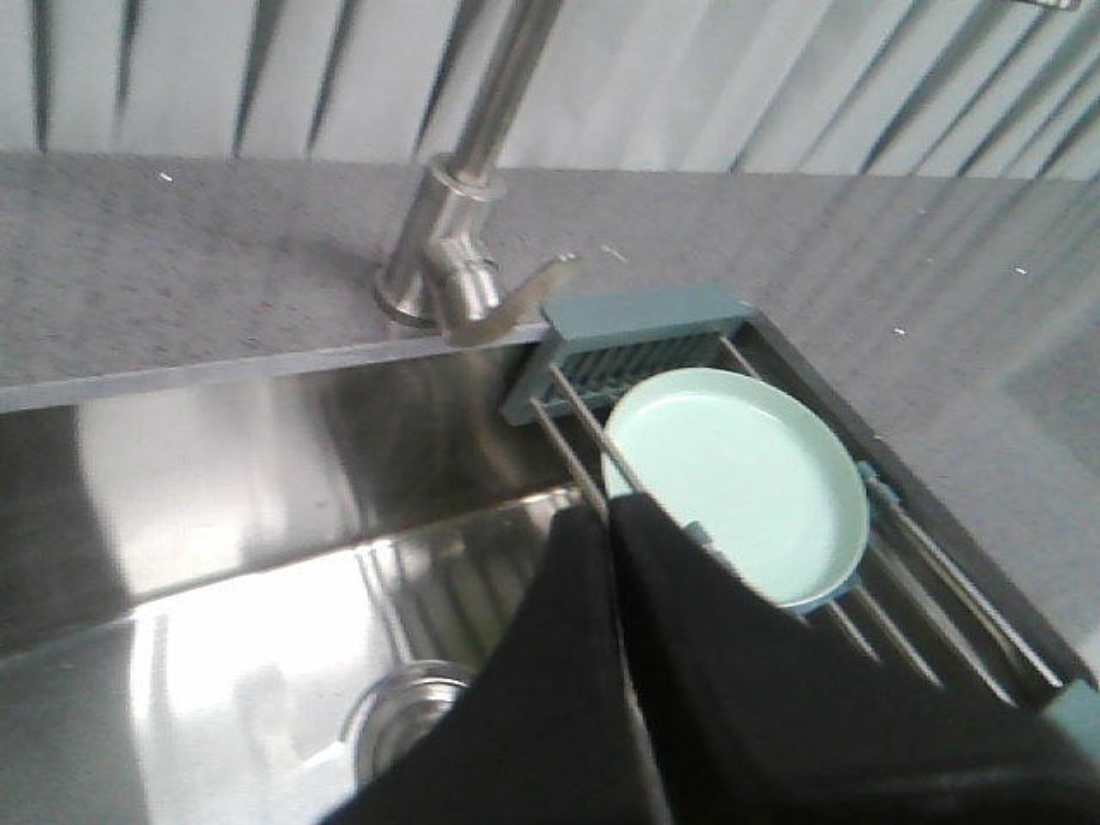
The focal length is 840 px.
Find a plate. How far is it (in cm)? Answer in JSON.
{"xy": [724, 447], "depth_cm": 59.3}
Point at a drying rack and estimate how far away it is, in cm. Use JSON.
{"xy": [925, 605], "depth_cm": 55.0}
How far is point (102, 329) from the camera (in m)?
0.39
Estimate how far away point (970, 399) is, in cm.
67.7
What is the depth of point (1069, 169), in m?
1.34
